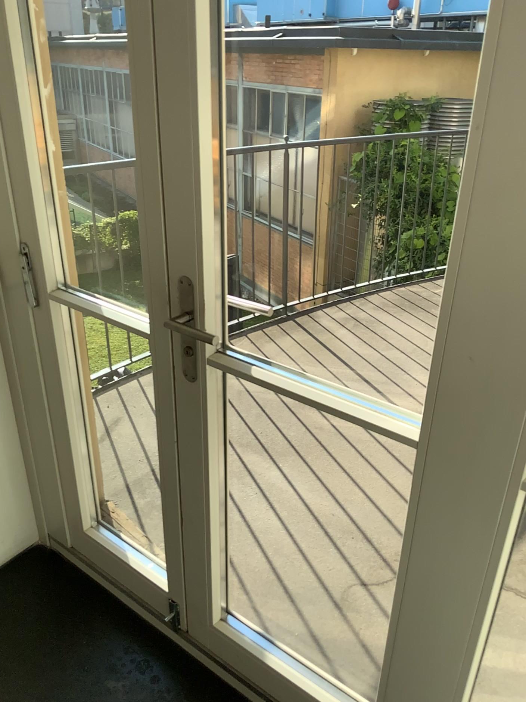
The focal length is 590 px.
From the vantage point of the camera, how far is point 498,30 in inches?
26.7

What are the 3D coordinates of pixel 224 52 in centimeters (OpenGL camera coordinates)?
(-14, 106, -210)

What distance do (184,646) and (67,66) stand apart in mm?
1635

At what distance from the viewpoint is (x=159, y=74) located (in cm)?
101

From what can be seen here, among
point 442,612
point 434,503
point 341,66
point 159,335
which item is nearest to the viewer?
point 434,503

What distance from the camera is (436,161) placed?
3.77 metres

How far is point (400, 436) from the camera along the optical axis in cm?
98

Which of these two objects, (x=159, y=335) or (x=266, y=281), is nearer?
(x=159, y=335)

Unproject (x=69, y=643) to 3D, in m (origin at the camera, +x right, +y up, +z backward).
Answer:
(-0.55, -0.83, -1.68)

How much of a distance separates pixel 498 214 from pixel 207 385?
0.71m

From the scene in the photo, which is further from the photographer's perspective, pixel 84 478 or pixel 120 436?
pixel 120 436

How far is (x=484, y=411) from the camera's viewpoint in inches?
33.9

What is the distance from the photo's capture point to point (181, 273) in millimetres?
1153

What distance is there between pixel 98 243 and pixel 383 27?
1.82 m

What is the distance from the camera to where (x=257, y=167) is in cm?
246

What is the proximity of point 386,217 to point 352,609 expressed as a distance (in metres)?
2.41

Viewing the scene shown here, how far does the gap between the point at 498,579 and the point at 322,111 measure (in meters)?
2.27

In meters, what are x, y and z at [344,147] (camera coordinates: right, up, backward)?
(0.41, 1.02, -2.98)

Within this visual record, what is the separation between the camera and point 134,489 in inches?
93.5

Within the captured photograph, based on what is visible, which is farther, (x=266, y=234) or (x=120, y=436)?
(x=266, y=234)

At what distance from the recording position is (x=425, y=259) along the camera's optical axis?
398cm

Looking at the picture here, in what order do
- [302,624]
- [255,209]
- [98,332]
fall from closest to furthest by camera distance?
[302,624] < [98,332] < [255,209]

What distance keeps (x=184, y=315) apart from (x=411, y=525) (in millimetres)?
580
